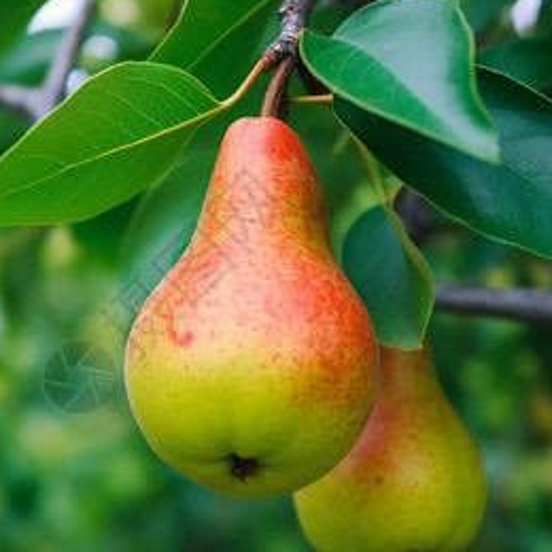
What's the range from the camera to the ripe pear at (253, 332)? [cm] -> I'd estimate 37.2 centimeters.
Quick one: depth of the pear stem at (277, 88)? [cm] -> Maybe 40.8 centimeters.
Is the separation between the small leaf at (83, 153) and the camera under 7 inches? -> nope
